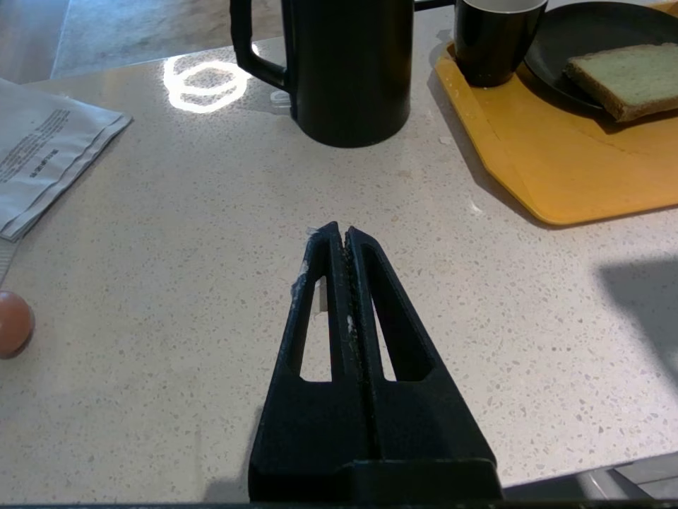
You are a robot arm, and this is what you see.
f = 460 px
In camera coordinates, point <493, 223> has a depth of 45.5 centimetres.
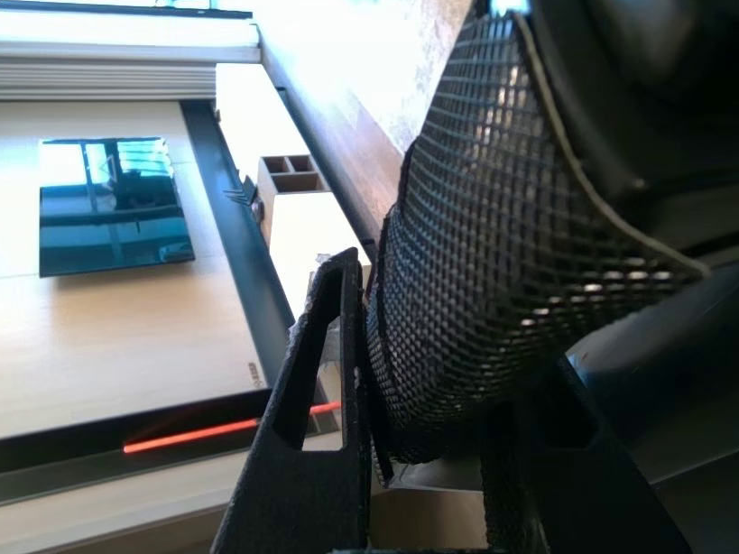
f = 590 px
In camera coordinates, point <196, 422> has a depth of 252.3 centimetres.
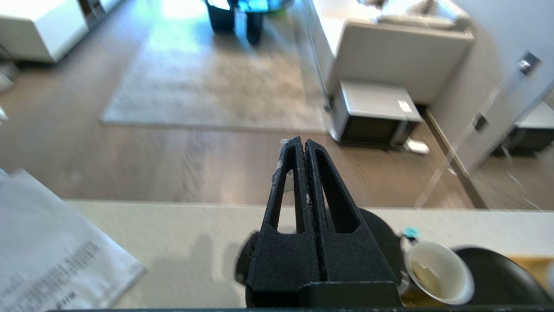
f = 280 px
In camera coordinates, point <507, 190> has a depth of 170.4 centimetres.
